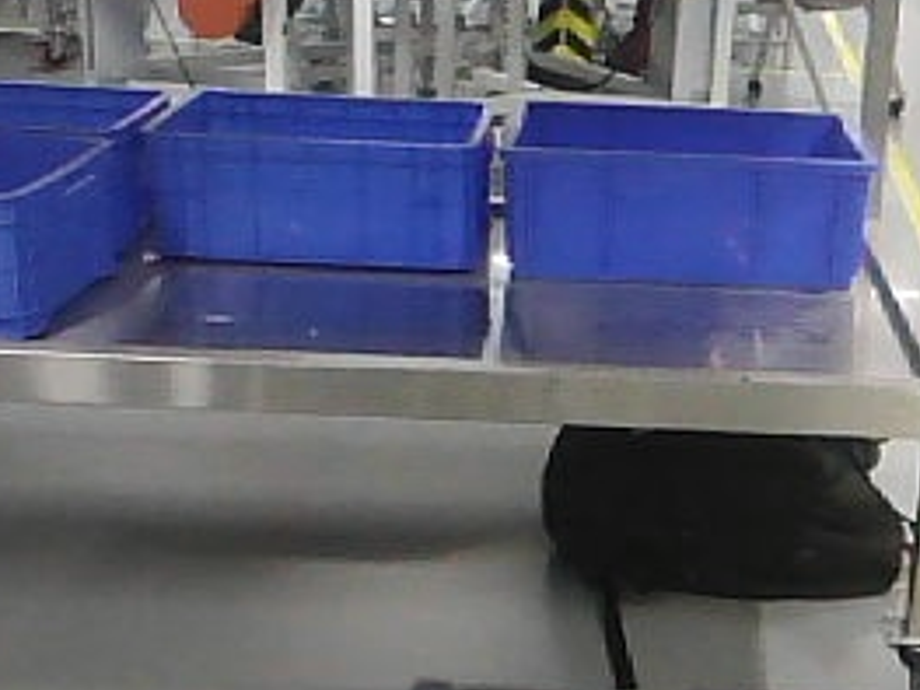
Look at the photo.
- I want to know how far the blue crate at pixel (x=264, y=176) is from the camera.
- 83.3 in.
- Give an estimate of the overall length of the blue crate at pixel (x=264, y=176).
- 16.5 in.
